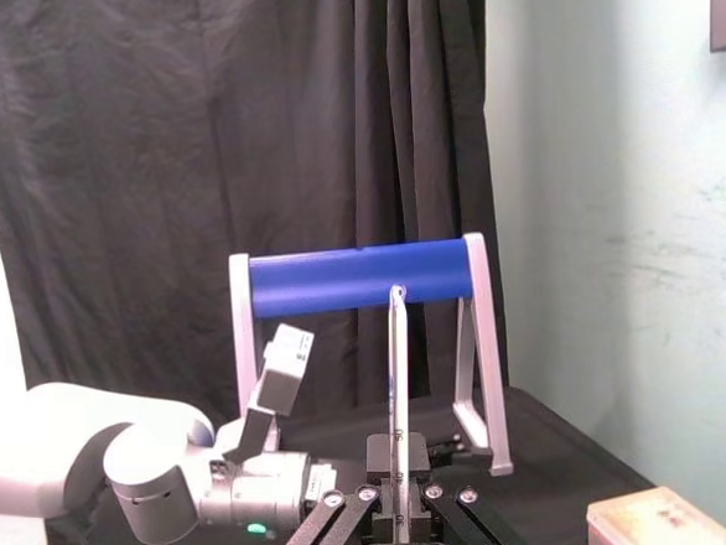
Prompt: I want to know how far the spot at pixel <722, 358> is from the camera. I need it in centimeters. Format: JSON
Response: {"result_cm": 72.7}

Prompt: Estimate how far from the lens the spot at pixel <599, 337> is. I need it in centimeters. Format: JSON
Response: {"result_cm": 101.4}

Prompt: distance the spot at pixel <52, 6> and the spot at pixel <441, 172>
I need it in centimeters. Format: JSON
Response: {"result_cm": 112.7}

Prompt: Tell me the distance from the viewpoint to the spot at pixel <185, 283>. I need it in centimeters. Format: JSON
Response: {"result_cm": 128.7}

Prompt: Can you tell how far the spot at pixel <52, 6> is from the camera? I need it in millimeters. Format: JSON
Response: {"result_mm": 1252}

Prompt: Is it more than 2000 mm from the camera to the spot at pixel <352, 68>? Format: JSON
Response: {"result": false}

